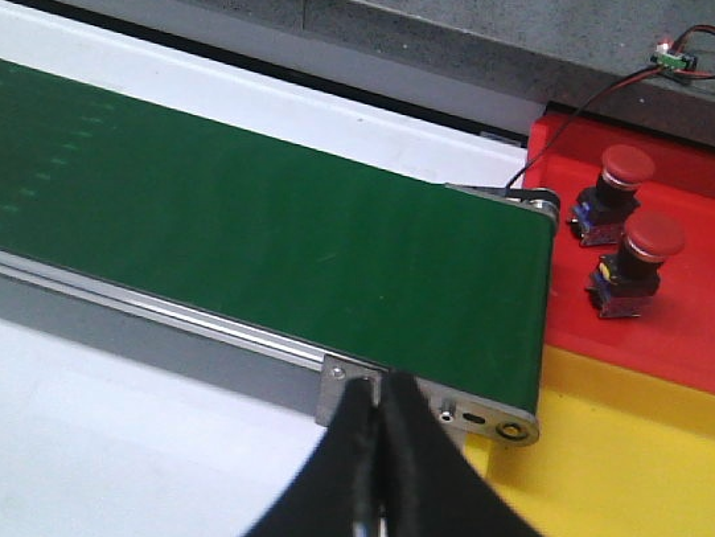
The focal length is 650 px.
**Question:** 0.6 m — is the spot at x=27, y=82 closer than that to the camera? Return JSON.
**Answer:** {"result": true}

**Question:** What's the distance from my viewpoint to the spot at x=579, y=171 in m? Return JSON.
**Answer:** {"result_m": 0.567}

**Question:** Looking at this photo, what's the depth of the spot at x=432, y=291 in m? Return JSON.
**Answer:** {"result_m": 0.368}

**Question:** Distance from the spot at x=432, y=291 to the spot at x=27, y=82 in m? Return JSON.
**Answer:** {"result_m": 0.306}

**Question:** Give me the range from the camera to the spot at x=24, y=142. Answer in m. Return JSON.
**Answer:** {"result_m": 0.405}

